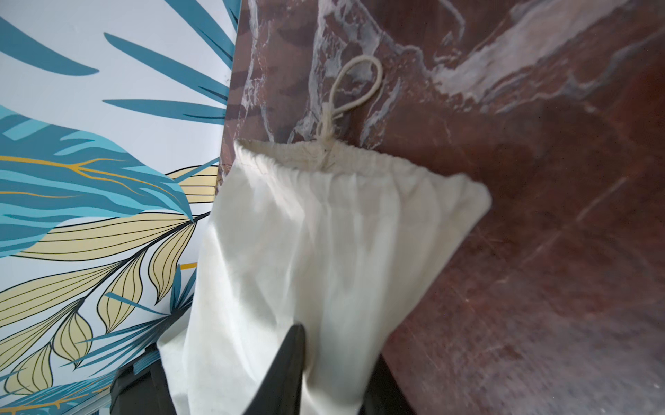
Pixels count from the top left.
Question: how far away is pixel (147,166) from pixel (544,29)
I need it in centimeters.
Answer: 35.8 cm.

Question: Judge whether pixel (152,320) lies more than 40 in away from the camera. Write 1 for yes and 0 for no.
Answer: 0

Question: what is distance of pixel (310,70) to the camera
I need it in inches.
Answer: 5.9 in.

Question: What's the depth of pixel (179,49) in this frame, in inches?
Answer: 8.8 in.

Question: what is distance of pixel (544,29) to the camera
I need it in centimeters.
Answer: 7.4 cm.

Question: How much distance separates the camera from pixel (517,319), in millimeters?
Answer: 96 mm.

